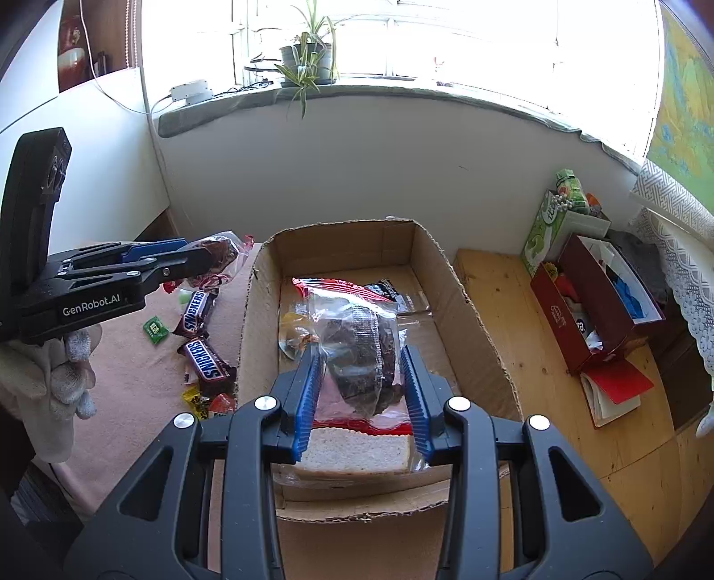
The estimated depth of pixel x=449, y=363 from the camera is 23.2 cm.
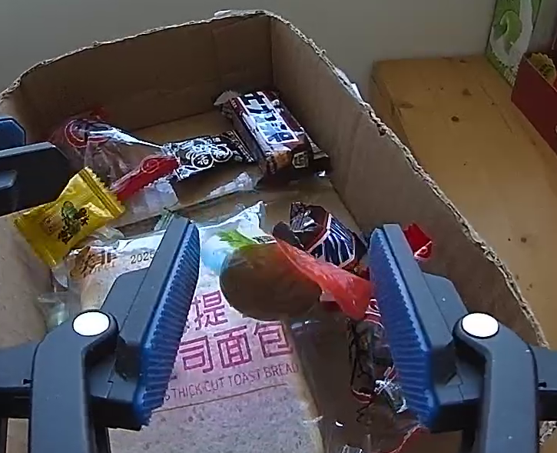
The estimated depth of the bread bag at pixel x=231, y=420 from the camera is 14.3 cm.
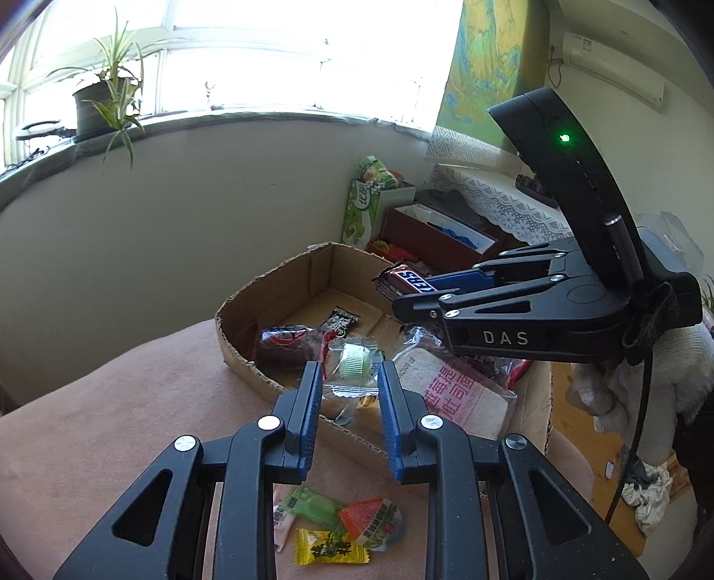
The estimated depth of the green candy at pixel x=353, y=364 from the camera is 12.2 cm.
